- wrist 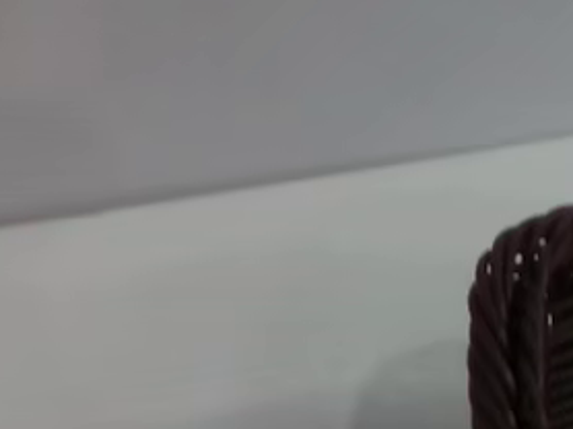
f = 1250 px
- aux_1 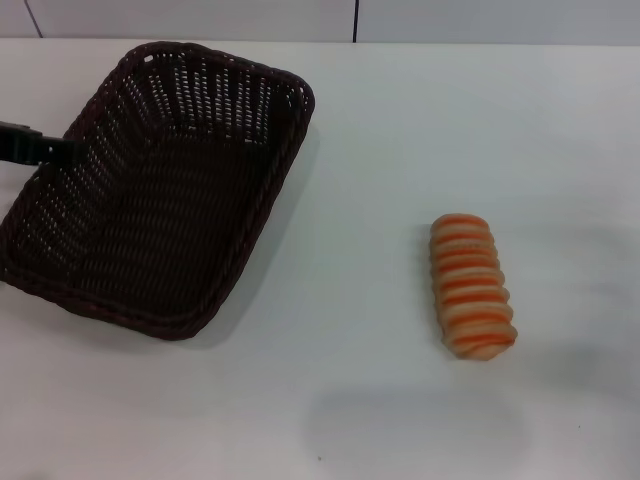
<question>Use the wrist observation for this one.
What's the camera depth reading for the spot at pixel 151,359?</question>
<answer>about 47.9 cm</answer>
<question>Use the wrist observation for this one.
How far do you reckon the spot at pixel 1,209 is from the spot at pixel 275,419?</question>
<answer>about 14.6 cm</answer>
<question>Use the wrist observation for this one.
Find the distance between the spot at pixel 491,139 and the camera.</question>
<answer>about 56.4 cm</answer>
